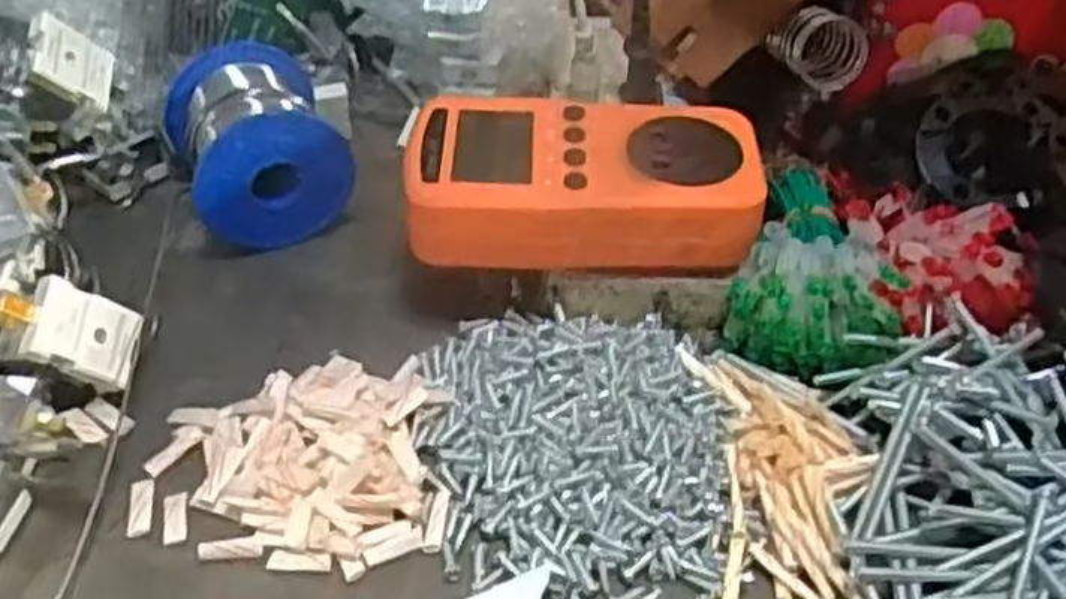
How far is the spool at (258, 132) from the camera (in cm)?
43.3
